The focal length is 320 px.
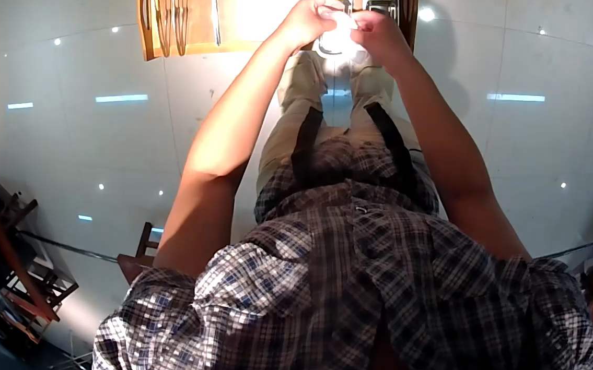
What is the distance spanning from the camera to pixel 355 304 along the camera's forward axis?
0.206 m

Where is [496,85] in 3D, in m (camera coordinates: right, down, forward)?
(0.961, -0.443, 1.264)

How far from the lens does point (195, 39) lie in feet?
2.289

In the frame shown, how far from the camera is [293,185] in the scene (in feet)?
1.509

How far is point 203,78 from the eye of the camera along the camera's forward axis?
54.56 inches

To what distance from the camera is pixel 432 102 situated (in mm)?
400

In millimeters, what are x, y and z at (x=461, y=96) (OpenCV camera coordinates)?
(758, -385, 1293)

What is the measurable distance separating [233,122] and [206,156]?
0.175 feet

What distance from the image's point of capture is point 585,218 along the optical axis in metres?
1.828

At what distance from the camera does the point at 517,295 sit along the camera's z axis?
7.48 inches

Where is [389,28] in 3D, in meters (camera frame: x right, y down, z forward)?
(0.139, -0.232, 0.423)

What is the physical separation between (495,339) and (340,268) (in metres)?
0.124

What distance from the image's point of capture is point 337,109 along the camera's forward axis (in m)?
1.392

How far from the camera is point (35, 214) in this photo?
2.109m
